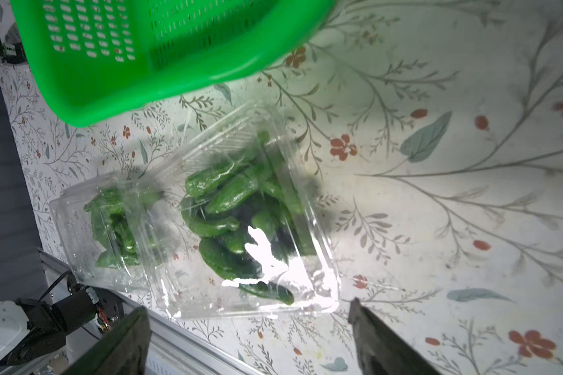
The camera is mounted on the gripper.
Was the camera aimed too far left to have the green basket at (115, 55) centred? No.
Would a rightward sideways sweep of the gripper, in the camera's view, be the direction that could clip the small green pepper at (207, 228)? No.
